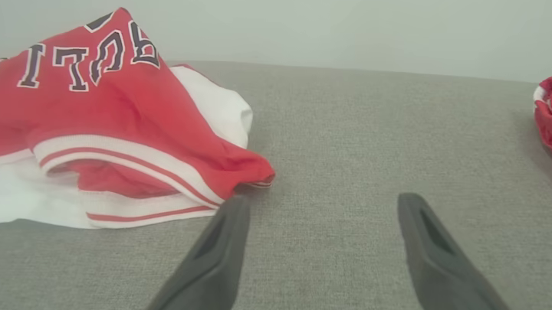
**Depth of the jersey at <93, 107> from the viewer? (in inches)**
about 10.8 inches

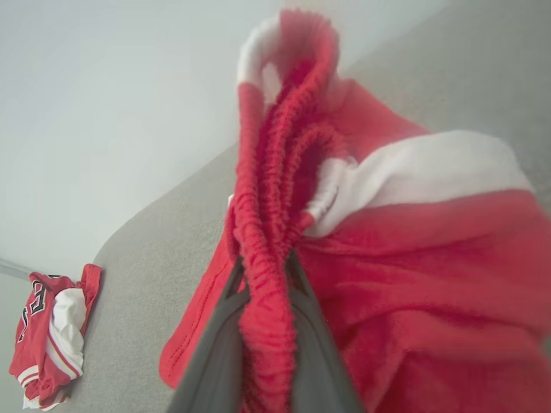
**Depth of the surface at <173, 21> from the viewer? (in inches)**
about 16.4 inches

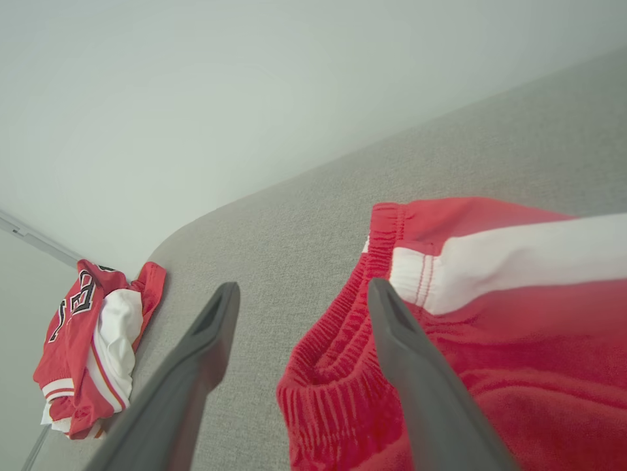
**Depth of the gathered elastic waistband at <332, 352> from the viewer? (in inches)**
about 5.3 inches

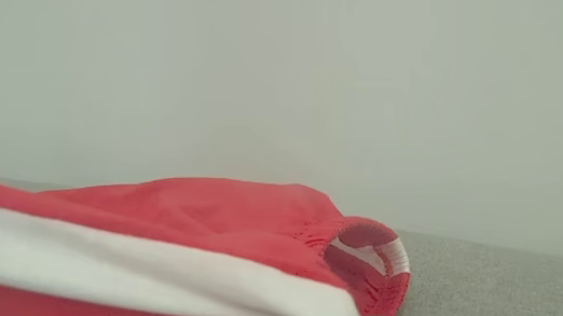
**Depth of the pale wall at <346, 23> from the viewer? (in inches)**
about 19.3 inches

